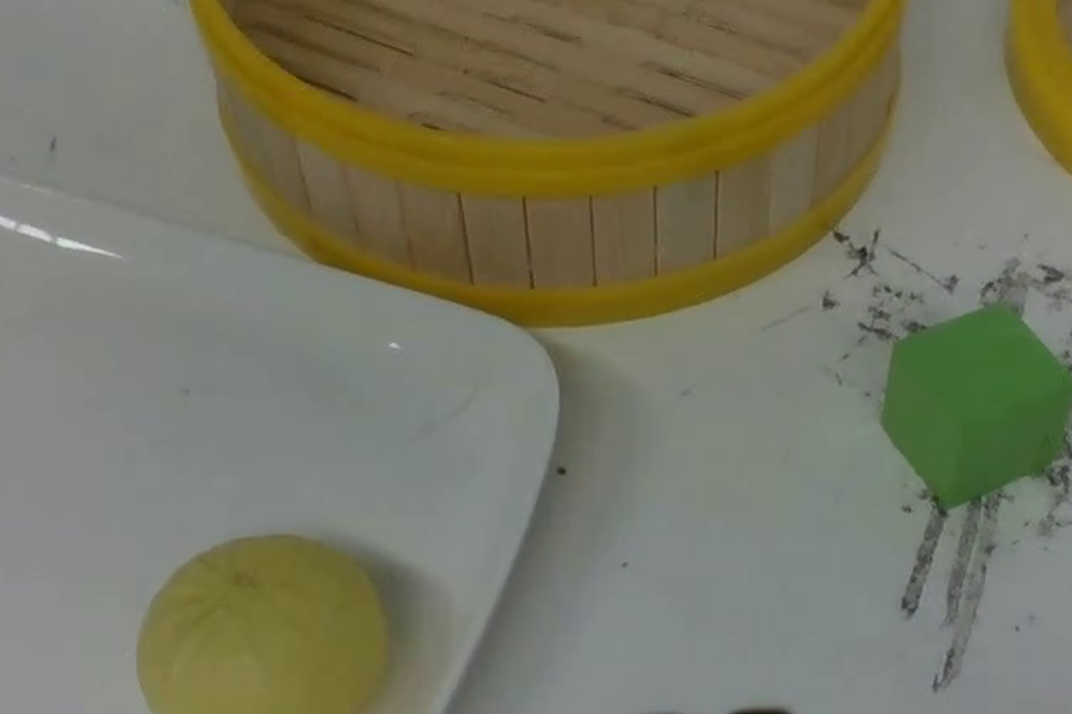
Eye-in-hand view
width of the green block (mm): 49
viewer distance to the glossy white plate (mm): 429
